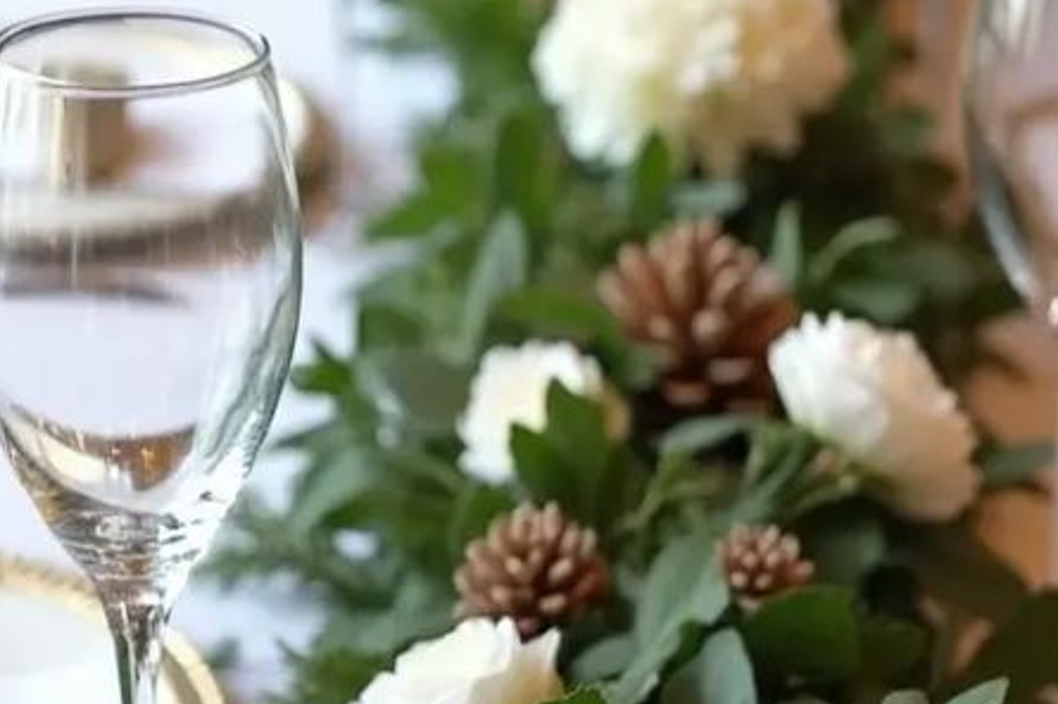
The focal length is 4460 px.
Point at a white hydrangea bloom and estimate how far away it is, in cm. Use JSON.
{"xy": [690, 51], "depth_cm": 130.1}
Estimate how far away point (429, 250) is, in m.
1.32
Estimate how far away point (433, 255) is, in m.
1.30
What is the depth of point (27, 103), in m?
0.87
